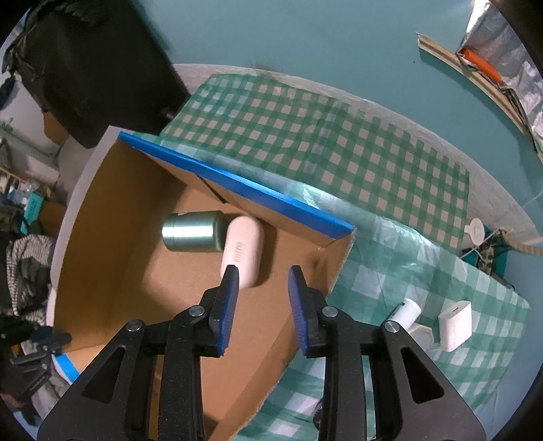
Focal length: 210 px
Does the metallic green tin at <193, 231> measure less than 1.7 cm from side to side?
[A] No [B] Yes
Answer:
[A] No
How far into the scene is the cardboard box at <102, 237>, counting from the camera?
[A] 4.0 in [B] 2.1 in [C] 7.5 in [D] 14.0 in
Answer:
[C] 7.5 in
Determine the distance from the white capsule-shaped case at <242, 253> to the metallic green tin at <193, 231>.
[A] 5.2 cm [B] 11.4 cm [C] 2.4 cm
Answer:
[A] 5.2 cm
